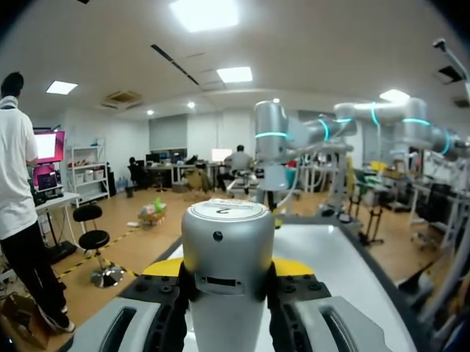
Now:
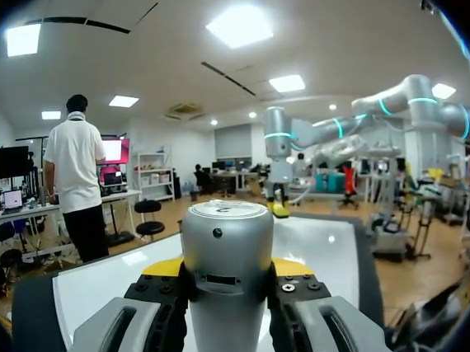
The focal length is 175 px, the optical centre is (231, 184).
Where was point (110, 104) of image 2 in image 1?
[48, 90]
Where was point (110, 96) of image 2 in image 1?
[49, 81]
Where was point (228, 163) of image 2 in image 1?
[162, 155]
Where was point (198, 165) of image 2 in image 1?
[132, 158]
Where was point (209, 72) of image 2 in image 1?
[157, 57]
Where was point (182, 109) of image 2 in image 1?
[120, 97]
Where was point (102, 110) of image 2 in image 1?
[39, 97]
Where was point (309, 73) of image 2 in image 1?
[261, 67]
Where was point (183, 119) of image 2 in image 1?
[120, 108]
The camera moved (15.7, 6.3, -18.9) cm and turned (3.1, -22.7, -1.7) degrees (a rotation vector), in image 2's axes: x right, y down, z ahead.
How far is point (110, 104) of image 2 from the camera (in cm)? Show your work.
Match in image 1: (48, 90)
Lens distortion: too large to triangulate
Depth by eye ≈ 299.1 cm
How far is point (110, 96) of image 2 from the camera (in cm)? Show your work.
Match in image 1: (49, 81)
Lens distortion: too large to triangulate
Depth by eye ≈ 270.3 cm
